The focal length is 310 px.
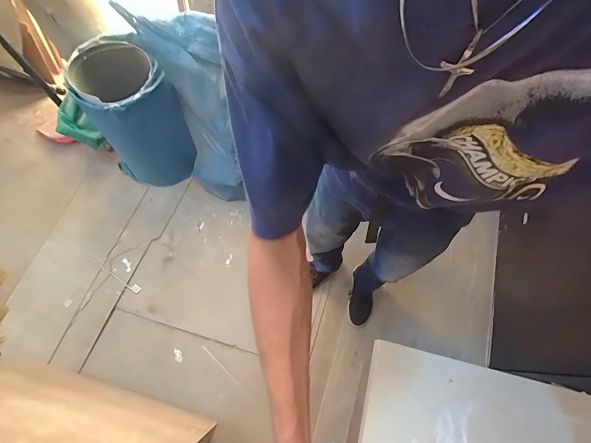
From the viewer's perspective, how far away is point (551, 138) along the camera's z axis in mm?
215

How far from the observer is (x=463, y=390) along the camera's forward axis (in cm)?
32.0

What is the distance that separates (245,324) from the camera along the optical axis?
1336 mm

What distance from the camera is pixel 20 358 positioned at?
1154 mm

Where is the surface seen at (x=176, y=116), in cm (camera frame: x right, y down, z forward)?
(-47.5, -41.4, 128.2)

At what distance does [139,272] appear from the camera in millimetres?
1362

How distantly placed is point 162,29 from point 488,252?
1.625 m

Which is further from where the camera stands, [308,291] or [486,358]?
[486,358]

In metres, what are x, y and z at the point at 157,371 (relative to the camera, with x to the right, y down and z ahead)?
(-0.542, 0.598, 1.207)

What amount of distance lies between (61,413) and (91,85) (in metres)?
1.020

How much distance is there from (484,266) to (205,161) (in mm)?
1399

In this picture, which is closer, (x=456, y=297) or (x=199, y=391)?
(x=199, y=391)

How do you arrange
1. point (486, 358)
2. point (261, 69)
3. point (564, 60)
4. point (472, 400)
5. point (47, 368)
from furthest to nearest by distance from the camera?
1. point (486, 358)
2. point (47, 368)
3. point (472, 400)
4. point (261, 69)
5. point (564, 60)

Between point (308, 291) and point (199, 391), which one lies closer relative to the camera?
point (308, 291)

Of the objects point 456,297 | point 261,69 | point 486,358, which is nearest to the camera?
point 261,69

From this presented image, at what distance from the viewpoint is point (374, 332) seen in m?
1.330

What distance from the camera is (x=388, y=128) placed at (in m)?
0.264

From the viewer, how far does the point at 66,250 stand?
1.296 m

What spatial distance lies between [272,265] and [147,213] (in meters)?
1.322

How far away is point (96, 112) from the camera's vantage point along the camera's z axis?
41.51 inches

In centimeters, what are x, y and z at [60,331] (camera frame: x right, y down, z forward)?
(-92.0, 43.6, 122.0)

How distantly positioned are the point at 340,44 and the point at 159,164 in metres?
1.302

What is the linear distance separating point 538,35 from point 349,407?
1.340 metres
